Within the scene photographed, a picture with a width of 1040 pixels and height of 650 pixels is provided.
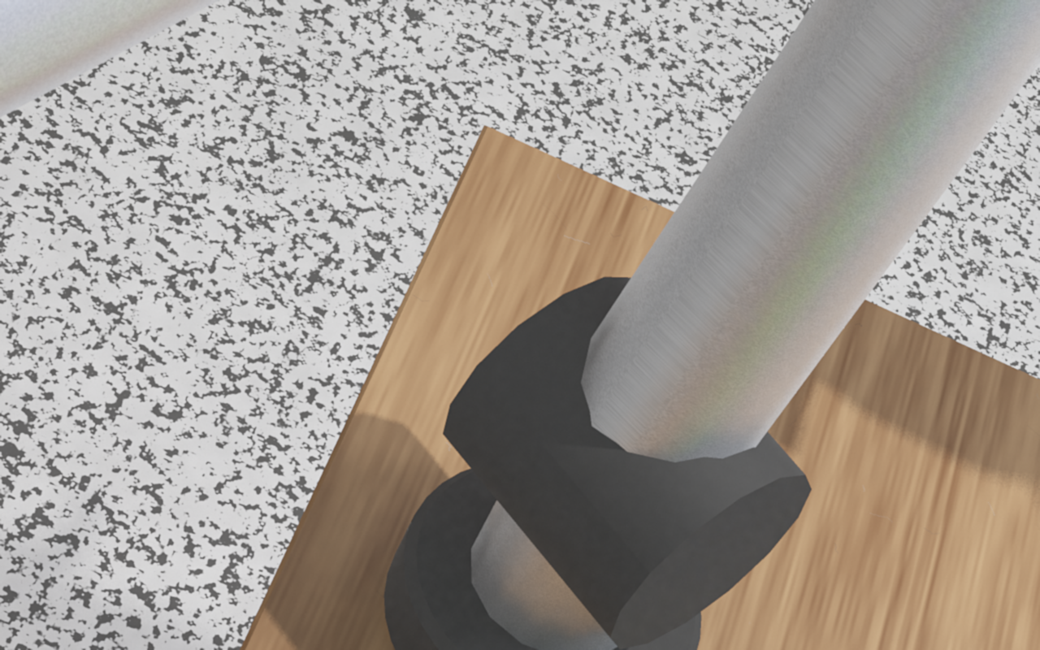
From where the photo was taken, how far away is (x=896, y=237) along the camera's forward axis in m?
0.938

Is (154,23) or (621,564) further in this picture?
(621,564)

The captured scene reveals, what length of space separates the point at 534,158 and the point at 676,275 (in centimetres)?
34.9

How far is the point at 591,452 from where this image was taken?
100.5 centimetres

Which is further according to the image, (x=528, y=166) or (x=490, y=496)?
(x=528, y=166)

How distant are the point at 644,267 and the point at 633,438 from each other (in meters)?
0.061

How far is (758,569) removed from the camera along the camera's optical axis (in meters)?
1.189

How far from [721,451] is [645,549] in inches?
1.74

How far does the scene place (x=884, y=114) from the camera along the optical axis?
898 millimetres

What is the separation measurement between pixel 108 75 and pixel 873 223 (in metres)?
1.483

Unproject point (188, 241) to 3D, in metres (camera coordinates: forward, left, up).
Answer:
(2.237, 0.263, 0.066)

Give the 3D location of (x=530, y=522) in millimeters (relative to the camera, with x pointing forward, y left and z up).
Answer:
(1028, -4, -72)

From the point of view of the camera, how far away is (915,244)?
2.515m

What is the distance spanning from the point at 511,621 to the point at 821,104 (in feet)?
0.882

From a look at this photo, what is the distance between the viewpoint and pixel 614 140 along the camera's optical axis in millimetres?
2476

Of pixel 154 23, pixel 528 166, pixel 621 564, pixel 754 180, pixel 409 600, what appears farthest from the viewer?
pixel 528 166

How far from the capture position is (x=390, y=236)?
2312mm

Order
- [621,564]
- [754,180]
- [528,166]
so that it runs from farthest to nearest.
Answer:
[528,166] → [621,564] → [754,180]

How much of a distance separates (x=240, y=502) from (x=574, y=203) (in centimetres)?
84.4

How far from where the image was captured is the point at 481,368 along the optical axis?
1026mm

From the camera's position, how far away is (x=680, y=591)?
40.64 inches

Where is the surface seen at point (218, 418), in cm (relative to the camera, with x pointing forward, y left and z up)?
(213.1, 22.8, -7.1)

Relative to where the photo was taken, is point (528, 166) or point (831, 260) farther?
point (528, 166)
